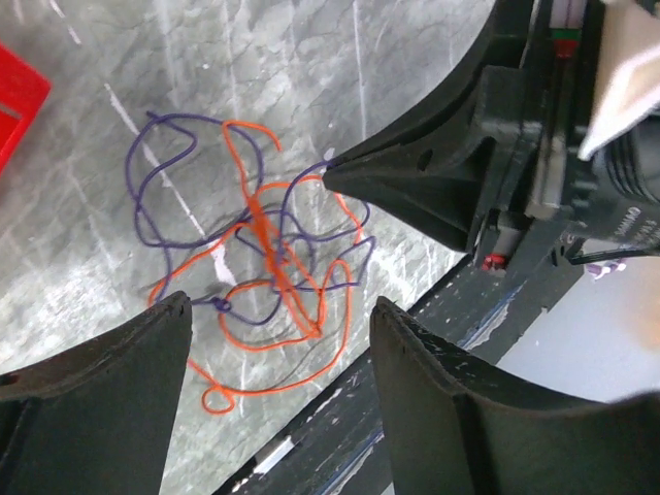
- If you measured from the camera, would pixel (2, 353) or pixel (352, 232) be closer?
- pixel (2, 353)
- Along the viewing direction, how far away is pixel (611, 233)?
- ~15.4 cm
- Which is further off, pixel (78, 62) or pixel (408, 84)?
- pixel (408, 84)
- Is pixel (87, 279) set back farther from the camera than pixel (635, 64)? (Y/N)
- Y
